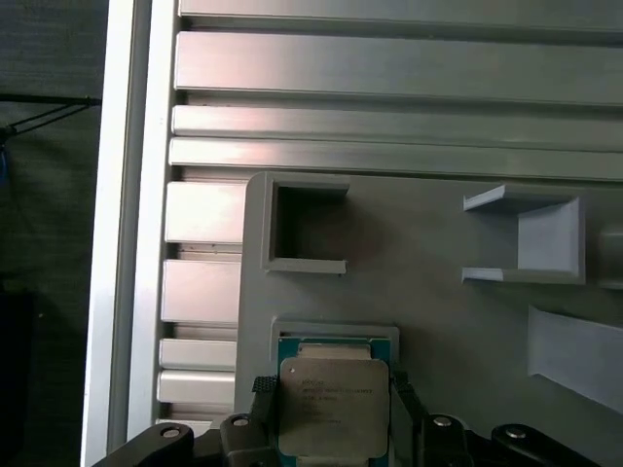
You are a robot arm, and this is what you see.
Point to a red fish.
not in the image
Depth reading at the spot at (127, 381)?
19.5 centimeters
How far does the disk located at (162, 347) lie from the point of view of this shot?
not found
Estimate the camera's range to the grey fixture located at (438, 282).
18.8 centimeters
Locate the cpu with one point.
(333, 410)
